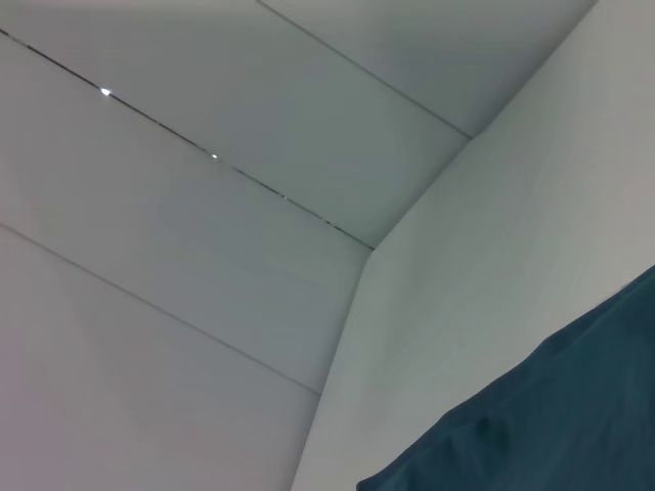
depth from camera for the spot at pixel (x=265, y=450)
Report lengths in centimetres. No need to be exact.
About 108 cm from the camera.
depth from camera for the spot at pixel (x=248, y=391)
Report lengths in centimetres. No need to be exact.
About 114 cm from the camera.
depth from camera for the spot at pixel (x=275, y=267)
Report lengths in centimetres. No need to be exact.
About 133 cm from the camera.
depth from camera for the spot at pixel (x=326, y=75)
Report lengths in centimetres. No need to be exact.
About 118 cm from the camera.
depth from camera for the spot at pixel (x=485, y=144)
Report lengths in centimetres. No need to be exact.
About 106 cm from the camera.
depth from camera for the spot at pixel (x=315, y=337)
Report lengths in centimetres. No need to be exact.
About 127 cm from the camera.
